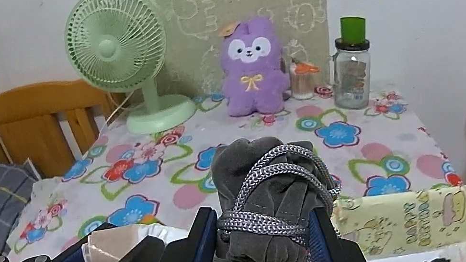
Prompt: If the green desk fan slid into the purple plush, which way would the purple plush get knocked from the camera's view, left or right?
Response: right

Prompt: Which direction, right or left in the image, do you nudge the green desk fan to move it nearer the purple plush?
Response: right

